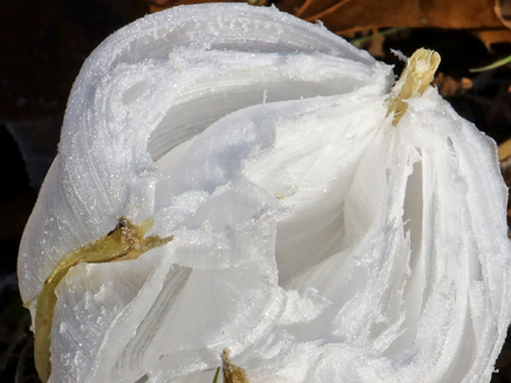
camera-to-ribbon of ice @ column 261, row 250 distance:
0.164m
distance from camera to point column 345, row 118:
0.179m
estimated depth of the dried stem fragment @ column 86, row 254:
0.170m
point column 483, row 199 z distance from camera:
0.179m
